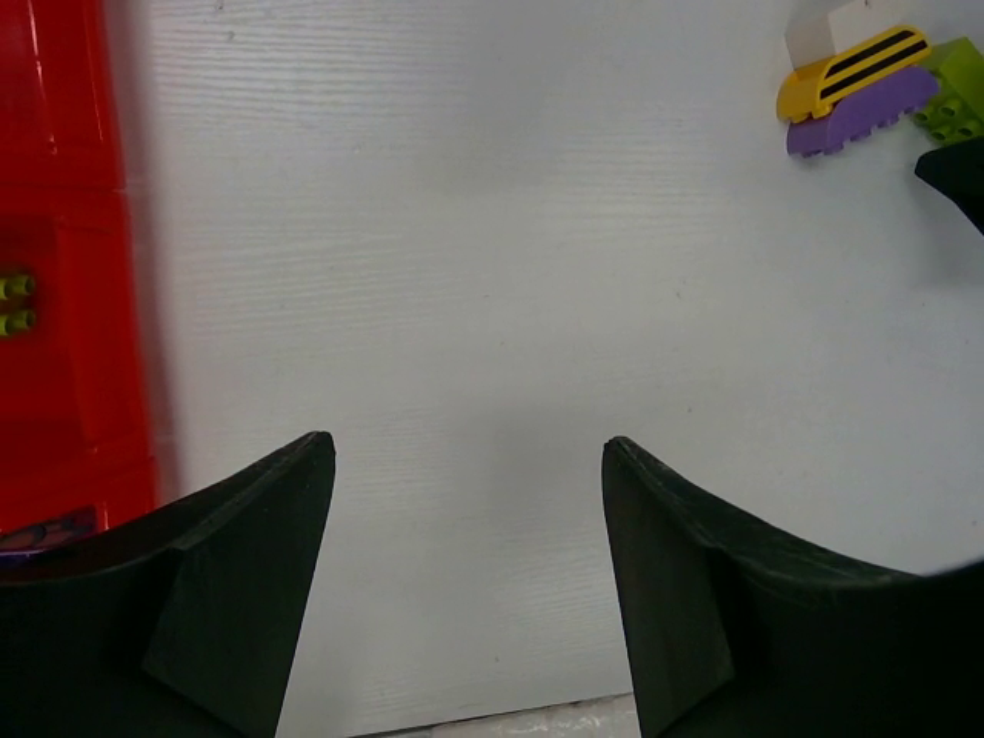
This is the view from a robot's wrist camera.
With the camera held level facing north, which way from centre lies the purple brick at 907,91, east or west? east
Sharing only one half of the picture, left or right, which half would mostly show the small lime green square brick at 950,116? right
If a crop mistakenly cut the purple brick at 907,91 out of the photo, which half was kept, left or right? left
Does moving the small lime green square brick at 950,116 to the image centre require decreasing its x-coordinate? yes
